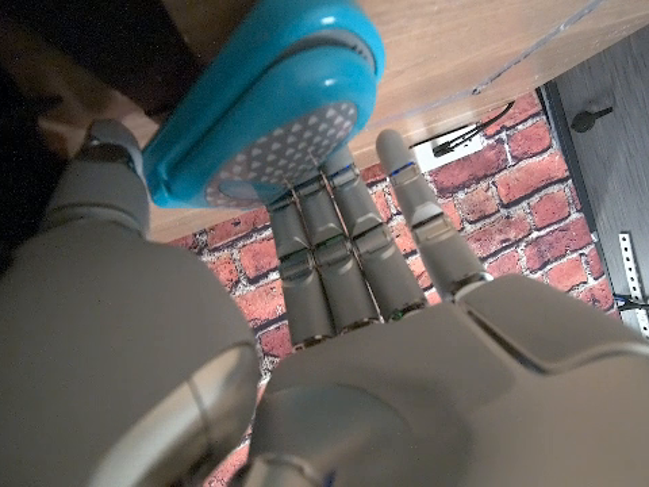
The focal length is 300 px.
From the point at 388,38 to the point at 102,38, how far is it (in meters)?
0.113

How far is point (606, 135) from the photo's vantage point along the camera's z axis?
1398 millimetres

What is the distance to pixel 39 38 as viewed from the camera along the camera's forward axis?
7.3 centimetres

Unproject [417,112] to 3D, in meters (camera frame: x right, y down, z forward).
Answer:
(0.092, -0.119, 0.305)

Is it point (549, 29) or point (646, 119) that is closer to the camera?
point (549, 29)

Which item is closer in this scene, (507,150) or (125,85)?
(125,85)

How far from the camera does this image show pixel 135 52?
0.292 feet

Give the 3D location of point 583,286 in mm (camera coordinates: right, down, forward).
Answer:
(548, 84, 643)

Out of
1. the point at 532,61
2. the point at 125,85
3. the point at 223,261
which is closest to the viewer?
the point at 125,85

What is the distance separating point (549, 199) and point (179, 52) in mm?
749

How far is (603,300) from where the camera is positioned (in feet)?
2.154

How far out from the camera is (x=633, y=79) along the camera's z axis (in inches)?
49.28

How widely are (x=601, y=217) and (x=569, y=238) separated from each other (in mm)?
1236

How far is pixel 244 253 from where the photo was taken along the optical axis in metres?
0.499

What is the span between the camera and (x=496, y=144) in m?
0.628

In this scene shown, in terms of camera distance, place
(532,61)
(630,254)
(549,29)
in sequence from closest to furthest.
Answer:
1. (549,29)
2. (532,61)
3. (630,254)

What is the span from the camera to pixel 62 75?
86 millimetres

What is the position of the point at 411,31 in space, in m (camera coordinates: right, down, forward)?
(0.041, -0.091, 0.143)

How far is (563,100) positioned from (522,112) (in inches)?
49.31

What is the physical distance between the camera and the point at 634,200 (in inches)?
54.06

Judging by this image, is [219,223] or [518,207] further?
[518,207]

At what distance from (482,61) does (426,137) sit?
280 millimetres

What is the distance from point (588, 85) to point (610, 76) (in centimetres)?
8.6
